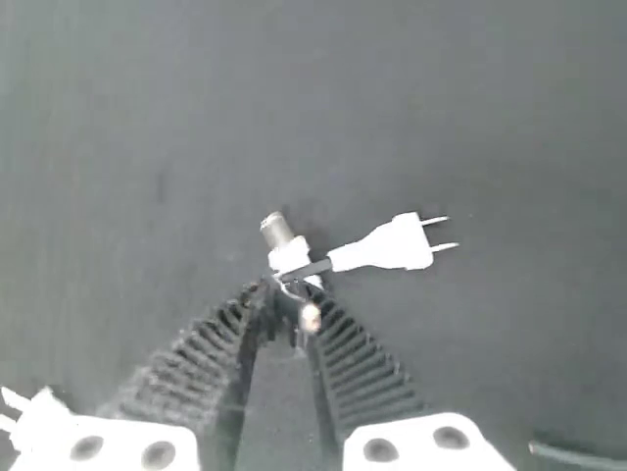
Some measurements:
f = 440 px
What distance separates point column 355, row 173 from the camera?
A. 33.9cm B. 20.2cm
B
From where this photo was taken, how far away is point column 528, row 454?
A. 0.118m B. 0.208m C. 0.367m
B
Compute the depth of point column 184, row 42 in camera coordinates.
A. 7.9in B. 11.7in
A
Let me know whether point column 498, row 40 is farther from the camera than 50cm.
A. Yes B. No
B
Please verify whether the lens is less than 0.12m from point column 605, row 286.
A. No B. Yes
A
